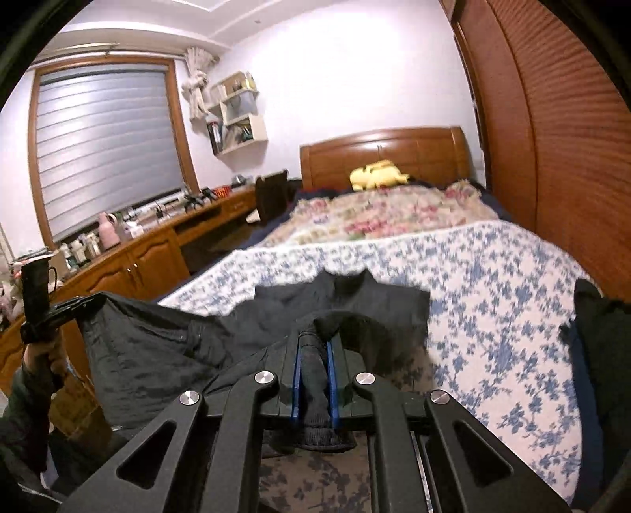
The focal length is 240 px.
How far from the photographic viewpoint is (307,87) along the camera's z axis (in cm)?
160.5

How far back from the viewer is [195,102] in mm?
1654

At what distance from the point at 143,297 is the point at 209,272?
22.49 inches

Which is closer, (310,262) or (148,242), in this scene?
(310,262)

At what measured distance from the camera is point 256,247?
46.52 inches

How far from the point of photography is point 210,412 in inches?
2.46

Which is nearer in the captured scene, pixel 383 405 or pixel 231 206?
pixel 383 405

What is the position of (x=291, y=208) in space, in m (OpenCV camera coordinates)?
(-0.175, -0.434, 1.691)

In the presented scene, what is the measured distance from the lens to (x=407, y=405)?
6.6 cm

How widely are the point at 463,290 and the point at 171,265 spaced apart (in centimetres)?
149.1

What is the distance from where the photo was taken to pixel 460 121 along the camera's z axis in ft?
4.481

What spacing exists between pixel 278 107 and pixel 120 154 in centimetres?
135.3

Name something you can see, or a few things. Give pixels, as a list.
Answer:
- jacket [157, 347]

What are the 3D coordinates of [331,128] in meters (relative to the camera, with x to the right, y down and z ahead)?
(0.116, -1.137, 1.741)

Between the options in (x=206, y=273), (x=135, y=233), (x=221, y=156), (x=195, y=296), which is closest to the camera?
(x=195, y=296)

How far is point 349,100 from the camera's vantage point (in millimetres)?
1582

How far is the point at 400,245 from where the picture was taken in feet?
2.636

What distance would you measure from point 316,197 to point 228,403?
1.792 meters
